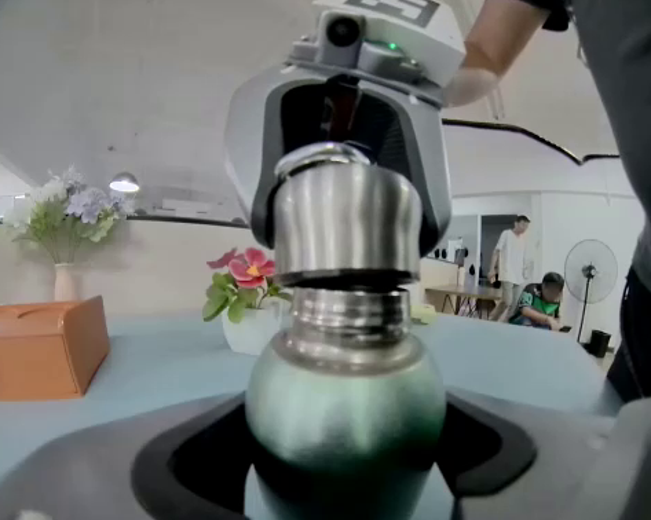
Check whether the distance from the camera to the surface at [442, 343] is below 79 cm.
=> Yes.
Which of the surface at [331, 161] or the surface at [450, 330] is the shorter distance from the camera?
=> The surface at [331, 161].
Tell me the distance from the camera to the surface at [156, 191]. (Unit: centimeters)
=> About 462.0 cm.
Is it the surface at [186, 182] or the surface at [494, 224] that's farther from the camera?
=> The surface at [186, 182].
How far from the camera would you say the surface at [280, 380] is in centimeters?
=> About 6.6 cm.
